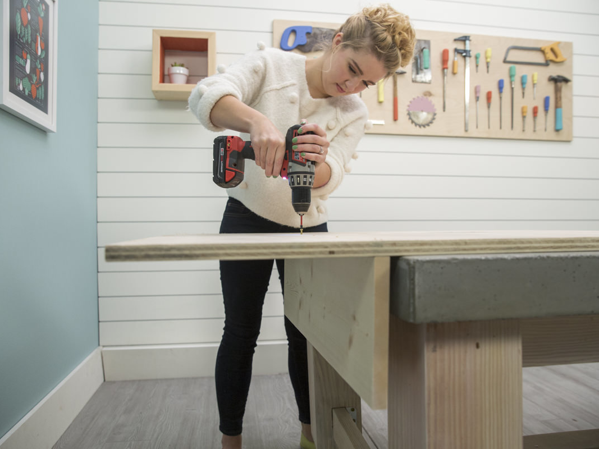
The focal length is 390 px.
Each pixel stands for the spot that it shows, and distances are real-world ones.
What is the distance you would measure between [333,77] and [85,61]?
1.26 m

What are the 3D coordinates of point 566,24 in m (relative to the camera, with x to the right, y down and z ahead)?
(1.56, -1.17, 2.29)

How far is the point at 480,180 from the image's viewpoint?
87.2 inches

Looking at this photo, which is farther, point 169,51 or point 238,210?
point 169,51

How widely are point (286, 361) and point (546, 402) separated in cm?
119

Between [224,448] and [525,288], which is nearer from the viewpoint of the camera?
[525,288]

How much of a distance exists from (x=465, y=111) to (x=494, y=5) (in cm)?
65

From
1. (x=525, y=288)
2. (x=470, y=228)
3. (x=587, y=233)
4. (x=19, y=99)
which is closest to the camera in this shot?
(x=525, y=288)

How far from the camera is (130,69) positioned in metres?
1.96

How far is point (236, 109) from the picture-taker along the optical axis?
98cm

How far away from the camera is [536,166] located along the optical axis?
2.25 metres

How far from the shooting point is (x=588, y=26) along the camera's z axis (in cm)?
231

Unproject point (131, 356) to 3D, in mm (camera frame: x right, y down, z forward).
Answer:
(-839, 659, 1946)

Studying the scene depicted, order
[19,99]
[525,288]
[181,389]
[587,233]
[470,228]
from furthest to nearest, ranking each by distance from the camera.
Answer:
1. [470,228]
2. [181,389]
3. [19,99]
4. [587,233]
5. [525,288]

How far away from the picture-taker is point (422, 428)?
555 millimetres

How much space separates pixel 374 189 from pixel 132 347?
1.49 meters

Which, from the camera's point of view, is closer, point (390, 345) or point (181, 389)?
point (390, 345)

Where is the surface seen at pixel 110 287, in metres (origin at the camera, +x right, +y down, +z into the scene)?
(-0.95, 0.32, 1.96)

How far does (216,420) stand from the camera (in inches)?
60.5

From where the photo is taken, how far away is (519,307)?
55 cm

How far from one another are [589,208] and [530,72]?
0.88 meters

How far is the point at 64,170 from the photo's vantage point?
5.04 feet

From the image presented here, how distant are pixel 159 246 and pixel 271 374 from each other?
5.55 feet
